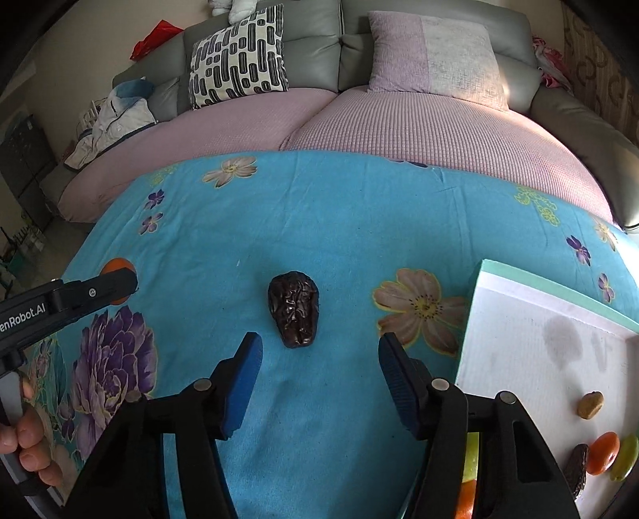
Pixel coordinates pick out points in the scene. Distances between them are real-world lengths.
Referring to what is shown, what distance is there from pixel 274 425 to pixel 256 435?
0.015m

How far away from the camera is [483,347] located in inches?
5.58

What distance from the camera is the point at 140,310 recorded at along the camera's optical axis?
20.4 cm

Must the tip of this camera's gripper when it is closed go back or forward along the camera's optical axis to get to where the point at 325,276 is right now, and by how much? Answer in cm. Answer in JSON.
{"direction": "forward", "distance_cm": 7.2}

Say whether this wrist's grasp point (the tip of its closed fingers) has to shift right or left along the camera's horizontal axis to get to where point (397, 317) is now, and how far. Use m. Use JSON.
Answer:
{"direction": "right", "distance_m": 0.058}

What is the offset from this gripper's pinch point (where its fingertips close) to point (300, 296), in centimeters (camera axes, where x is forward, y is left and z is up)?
(3.7, 1.3, 2.2)

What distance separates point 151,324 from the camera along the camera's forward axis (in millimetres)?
192

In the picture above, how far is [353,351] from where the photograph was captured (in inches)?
6.42

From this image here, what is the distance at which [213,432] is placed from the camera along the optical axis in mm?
60

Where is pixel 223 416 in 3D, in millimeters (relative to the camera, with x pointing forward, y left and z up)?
(65, 31, -46)

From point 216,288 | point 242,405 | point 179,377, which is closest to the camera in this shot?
point 242,405

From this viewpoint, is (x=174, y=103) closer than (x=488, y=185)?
No

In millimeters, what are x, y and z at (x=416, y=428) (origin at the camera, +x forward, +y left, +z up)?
(63, -32, -50)

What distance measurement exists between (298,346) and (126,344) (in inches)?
7.04

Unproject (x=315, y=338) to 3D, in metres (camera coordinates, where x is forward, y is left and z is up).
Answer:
(0.172, 0.002, -0.046)

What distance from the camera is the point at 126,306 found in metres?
0.209

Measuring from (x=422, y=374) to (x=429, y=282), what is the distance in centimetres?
12.1

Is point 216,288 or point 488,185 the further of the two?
point 488,185

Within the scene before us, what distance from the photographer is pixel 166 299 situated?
208 mm

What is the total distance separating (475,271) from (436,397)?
123mm

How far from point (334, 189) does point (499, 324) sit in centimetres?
21.4

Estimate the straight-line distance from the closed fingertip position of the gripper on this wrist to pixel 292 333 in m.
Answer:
0.034

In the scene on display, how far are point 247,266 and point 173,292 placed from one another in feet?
0.271

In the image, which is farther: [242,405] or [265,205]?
[265,205]

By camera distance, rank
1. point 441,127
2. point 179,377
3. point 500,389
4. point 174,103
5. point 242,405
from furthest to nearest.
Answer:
1. point 174,103
2. point 441,127
3. point 179,377
4. point 500,389
5. point 242,405

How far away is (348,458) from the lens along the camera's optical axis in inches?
4.72

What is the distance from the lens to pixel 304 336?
0.520 feet
